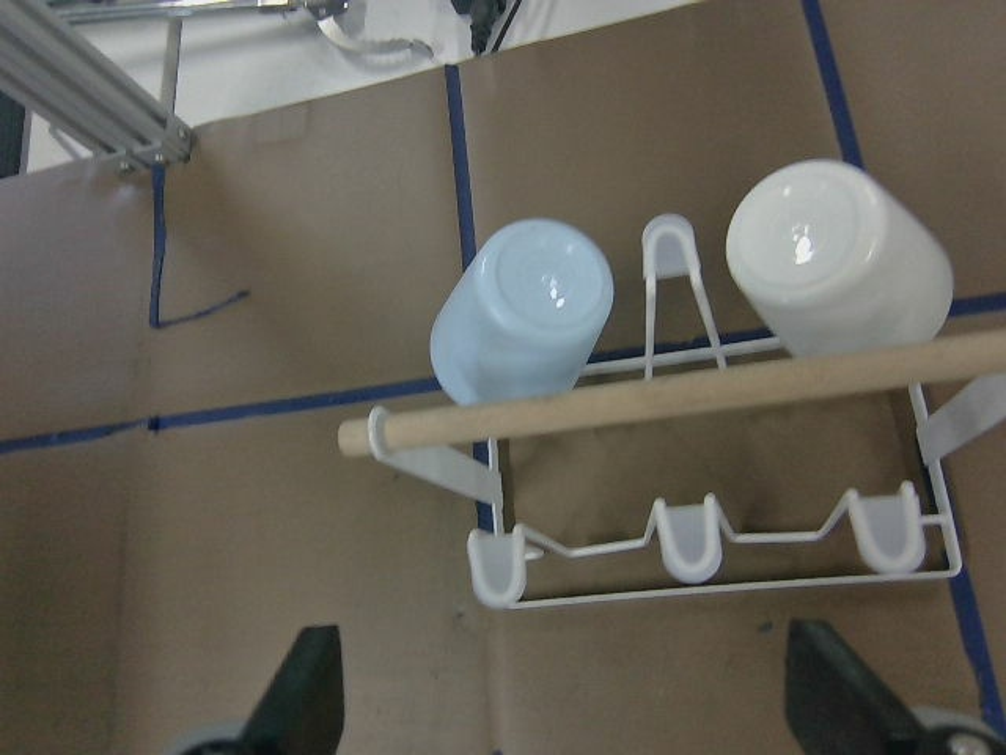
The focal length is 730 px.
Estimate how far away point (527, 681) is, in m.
0.40
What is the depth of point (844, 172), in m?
0.27
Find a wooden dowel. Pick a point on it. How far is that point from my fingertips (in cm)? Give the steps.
Where the fingertips would meet: pixel (559, 641), depth ~ 16.0 cm
Wooden dowel: pixel (676, 403), depth ~ 24.4 cm
Forward = object depth - fingertip depth = 24.4 - 16.0 = 8.4 cm
Right of the fingertips ~ 4.5 cm
Down from the fingertips ~ -4.9 cm
Total distance = sqrt(forward**2 + right**2 + down**2) = sqrt(8.4**2 + 4.5**2 + (-4.9)**2) = 10.7 cm
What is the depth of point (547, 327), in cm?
28.8
